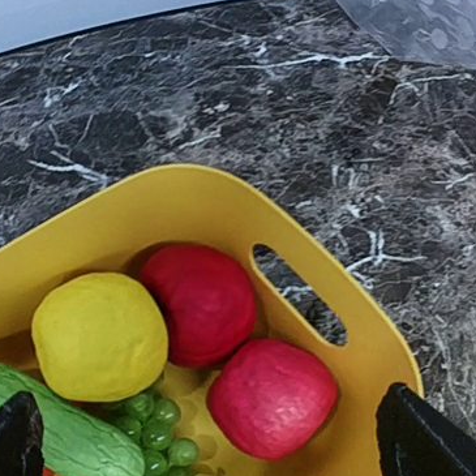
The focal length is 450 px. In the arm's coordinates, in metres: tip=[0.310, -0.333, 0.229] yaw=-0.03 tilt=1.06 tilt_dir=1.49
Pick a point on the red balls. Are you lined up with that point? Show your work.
Red balls: pixel (273, 399)
Where the gripper would land if lowered vertically: (185, 447)
Gap right in the image ≈ 0.046 m
Gap up in the image ≈ 0.023 m
Image right, in the arm's axes = (cos(yaw), sin(yaw)) = (cos(-0.03), sin(-0.03)) = (1.000, -0.030)
Image up, in the arm's axes = (-sin(yaw), cos(yaw)) = (0.030, 1.000)
Move = gap right × image right + gap up × image up = 0.046 × (1.000, -0.030) + 0.023 × (0.030, 1.000) = (0.047, 0.022) m
New position = tip + move = (0.310, -0.333) + (0.047, 0.022) = (0.357, -0.311) m
Distance to move = √(0.047² + 0.022²) = 0.052 m
Lined up (within 0.02 m)? 0.052 ≥ 0.02, so no
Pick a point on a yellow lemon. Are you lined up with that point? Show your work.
Yellow lemon: pixel (99, 334)
Where the gripper would land if lowered vertically: (185, 447)
Gap right in the image ≈ -0.045 m
Gap up in the image ≈ 0.052 m
Image right, in the arm's axes = (cos(yaw), sin(yaw)) = (cos(-0.03), sin(-0.03)) = (1.000, -0.030)
Image up, in the arm's axes = (-sin(yaw), cos(yaw)) = (0.030, 1.000)
Move = gap right × image right + gap up × image up = -0.045 × (1.000, -0.030) + 0.052 × (0.030, 1.000) = (-0.043, 0.053) m
New position = tip + move = (0.310, -0.333) + (-0.043, 0.053) = (0.267, -0.280) m
Distance to move = √((-0.043)² + 0.053²) = 0.068 m
Lined up (within 0.02 m)? 0.068 ≥ 0.02, so no
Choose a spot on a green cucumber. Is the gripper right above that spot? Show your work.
Green cucumber: pixel (85, 441)
Where the gripper would land if lowered vertically: (185, 447)
Gap right in the image ≈ -0.053 m
Gap up in the image ≈ -0.002 m
Image right, in the arm's axes = (cos(yaw), sin(yaw)) = (cos(-0.03), sin(-0.03)) = (1.000, -0.030)
Image up, in the arm's axes = (-sin(yaw), cos(yaw)) = (0.030, 1.000)
Move = gap right × image right + gap up × image up = -0.053 × (1.000, -0.030) + (-0.002) × (0.030, 1.000) = (-0.053, 0.000) m
New position = tip + move = (0.310, -0.333) + (-0.053, 0.000) = (0.257, -0.333) m
Distance to move = √((-0.053)² + 0.000²) = 0.053 m
Lined up (within 0.02 m)? 0.053 ≥ 0.02, so no
